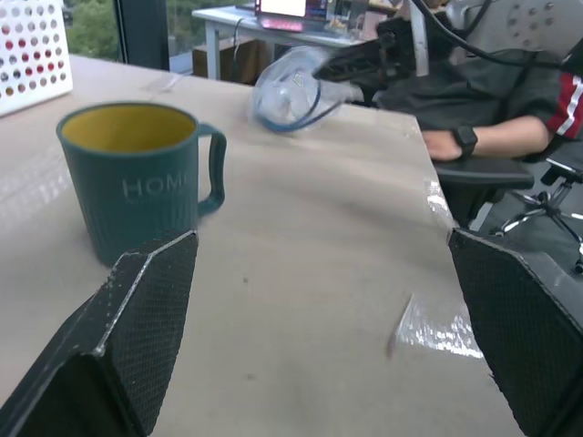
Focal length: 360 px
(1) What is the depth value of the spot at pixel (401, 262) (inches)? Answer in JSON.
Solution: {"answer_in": 11.0}
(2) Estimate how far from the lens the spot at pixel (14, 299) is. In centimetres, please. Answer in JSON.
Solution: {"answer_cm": 21.0}
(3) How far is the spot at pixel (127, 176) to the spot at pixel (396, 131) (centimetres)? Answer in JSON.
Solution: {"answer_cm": 43.8}
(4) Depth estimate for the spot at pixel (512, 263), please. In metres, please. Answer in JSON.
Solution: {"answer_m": 0.073}
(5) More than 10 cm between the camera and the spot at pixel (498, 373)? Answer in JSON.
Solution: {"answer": false}
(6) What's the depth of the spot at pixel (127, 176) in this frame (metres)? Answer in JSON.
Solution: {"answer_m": 0.200}
